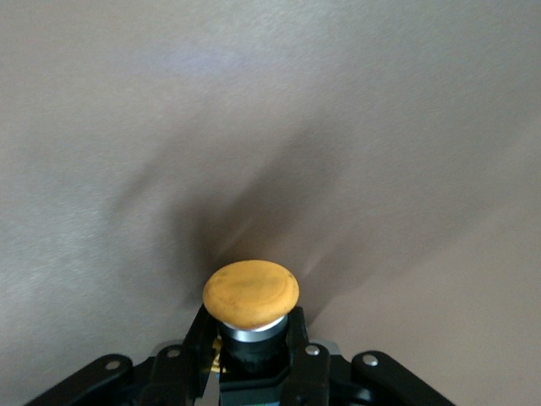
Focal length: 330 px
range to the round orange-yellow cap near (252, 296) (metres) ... 0.127
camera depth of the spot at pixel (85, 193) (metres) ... 0.133
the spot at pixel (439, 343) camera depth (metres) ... 0.181
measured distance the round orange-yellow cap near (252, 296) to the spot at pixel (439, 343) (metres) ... 0.122
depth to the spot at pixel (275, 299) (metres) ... 0.126
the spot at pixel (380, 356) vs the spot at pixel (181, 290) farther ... spot at pixel (181, 290)
